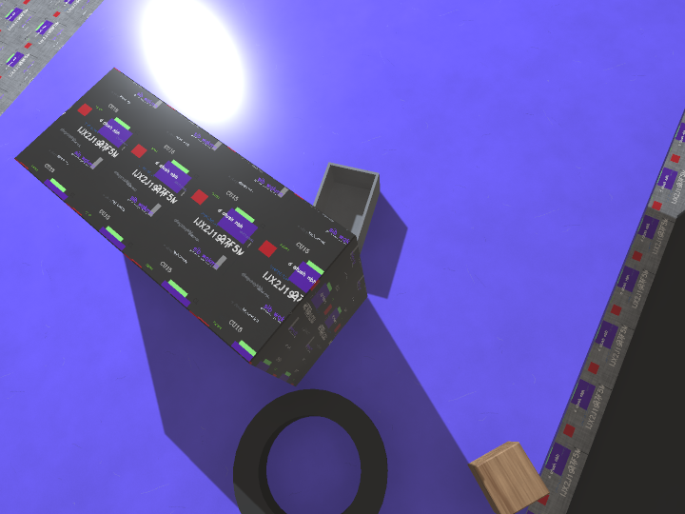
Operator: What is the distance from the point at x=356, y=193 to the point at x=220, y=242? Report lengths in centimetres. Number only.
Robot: 18.4
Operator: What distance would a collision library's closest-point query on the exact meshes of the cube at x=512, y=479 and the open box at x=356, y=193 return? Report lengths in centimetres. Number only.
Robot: 18.9
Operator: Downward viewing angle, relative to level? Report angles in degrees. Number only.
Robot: 69
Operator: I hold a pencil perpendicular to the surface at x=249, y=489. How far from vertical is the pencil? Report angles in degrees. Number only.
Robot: 0
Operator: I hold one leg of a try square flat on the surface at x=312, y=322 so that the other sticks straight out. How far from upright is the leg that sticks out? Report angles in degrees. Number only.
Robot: 90
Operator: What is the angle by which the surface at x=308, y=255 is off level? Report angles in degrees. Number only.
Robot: 0
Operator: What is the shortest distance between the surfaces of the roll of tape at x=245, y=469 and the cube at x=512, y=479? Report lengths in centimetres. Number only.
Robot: 6.0
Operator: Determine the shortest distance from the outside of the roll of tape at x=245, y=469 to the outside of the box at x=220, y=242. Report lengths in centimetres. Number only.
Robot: 0.6
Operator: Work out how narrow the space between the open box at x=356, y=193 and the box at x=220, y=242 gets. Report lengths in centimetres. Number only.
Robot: 0.9
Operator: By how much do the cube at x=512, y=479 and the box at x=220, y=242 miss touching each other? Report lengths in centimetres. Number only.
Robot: 14.0
